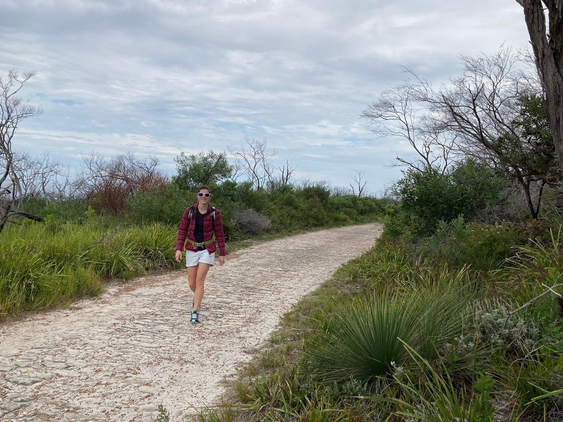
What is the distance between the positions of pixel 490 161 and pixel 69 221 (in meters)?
11.1

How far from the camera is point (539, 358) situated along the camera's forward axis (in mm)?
3520

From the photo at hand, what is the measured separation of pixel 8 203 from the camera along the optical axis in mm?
10301

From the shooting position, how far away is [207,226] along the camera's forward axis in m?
6.51

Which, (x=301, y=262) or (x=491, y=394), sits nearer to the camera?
(x=491, y=394)

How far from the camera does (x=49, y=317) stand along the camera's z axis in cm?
615

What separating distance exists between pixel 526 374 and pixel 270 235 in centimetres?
1382

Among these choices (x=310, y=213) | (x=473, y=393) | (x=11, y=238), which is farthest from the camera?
(x=310, y=213)

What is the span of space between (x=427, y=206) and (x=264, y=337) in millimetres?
5692

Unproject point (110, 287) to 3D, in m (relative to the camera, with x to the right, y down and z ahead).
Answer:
(-3.00, 1.34, 8.01)

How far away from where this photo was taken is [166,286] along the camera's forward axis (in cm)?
836

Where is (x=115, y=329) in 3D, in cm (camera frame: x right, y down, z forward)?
(-210, 150, 579)

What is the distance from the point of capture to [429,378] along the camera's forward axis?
3.52m

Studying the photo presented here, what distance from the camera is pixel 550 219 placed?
8.07m

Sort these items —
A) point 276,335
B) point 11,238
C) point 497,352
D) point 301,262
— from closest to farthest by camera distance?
point 497,352 → point 276,335 → point 11,238 → point 301,262

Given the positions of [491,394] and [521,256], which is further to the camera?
[521,256]

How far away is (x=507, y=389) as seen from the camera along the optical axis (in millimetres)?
3285

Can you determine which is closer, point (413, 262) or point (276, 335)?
point (276, 335)

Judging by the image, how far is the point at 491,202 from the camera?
992cm

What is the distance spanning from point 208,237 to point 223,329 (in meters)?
1.30

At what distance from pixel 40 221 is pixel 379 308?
9.80 meters

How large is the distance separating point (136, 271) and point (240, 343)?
14.2 feet

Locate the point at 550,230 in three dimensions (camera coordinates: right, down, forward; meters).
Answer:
(4.19, 0.30, 7.13)
